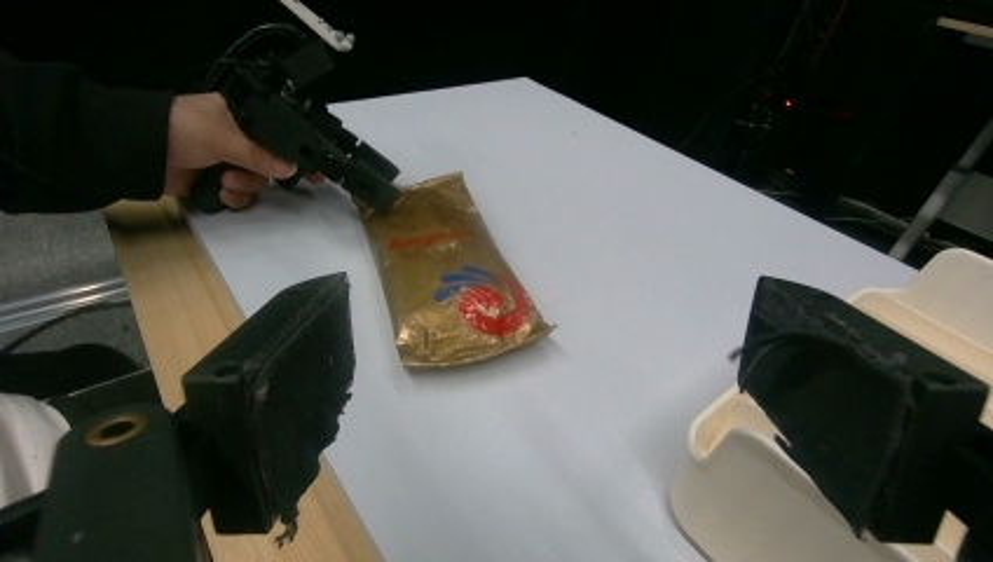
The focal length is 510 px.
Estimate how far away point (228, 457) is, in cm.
6.4
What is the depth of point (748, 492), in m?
0.189
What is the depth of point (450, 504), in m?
0.236
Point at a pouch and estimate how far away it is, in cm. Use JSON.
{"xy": [455, 286], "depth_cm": 32.3}
